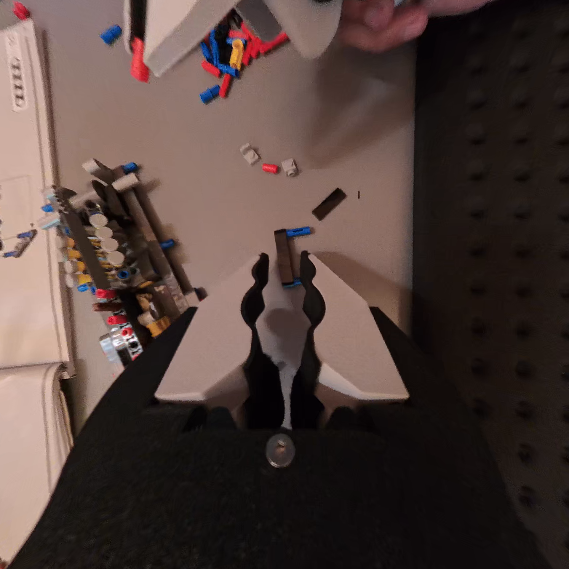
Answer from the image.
In this picture, how far from the camera is the surface at (273, 64)? 17.1 cm
In this picture, how far from the camera is the surface at (317, 286)? 10.6 cm
In this picture, how far from the camera is the surface at (240, 378)? 6.9 cm
In this picture, how far from the camera is the surface at (282, 90)? 17.0 cm
In this picture, how far from the camera is the surface at (426, 230)? 14.4 cm
In this picture, how far from the camera is the surface at (293, 26)? 8.7 cm
